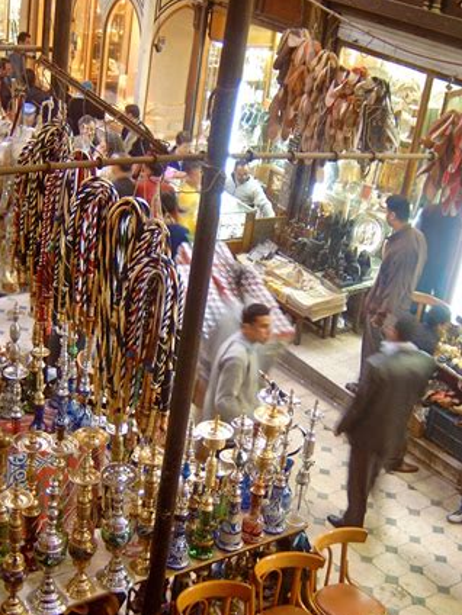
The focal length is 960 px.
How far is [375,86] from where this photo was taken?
902 centimetres

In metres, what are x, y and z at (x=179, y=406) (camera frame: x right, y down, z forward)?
(-0.25, 0.49, 4.67)

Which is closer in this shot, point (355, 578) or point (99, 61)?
point (355, 578)

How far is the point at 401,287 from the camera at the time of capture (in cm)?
822

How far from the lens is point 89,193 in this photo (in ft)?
18.5

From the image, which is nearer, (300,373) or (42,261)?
(42,261)

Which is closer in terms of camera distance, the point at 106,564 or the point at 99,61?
the point at 106,564

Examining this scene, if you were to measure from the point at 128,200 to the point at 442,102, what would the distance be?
16.9ft

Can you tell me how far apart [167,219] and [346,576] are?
9.92ft

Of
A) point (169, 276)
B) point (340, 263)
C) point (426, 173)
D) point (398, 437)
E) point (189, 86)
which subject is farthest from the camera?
point (189, 86)

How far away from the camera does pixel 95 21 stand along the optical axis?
52.2 ft

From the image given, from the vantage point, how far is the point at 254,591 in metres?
5.50

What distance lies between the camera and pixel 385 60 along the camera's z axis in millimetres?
9827

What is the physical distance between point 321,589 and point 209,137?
3.03m

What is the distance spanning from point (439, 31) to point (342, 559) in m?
5.24

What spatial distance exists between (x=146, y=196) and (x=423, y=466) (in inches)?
151

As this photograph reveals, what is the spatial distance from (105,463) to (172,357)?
122cm

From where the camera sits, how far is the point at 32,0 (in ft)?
56.6

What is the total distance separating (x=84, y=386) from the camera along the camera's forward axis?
661 centimetres

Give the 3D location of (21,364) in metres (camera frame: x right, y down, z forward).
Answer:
(-1.40, 0.38, 6.39)

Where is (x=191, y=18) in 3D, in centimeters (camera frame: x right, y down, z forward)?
(-62, -445, 1497)

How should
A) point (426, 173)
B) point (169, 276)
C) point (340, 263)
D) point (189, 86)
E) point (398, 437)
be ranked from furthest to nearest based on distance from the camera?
point (189, 86) > point (340, 263) > point (426, 173) > point (398, 437) > point (169, 276)

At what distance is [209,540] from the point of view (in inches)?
223
